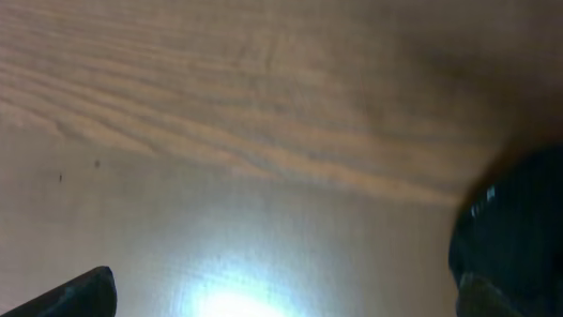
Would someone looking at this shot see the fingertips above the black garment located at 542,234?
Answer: No.
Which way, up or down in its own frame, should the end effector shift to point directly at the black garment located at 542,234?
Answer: In the gripper frame, pointing straight at the black garment located at 542,234 requires the gripper to move down.
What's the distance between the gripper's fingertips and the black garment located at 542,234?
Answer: The black garment located at 542,234 is located 17.6 centimetres from the end effector's fingertips.
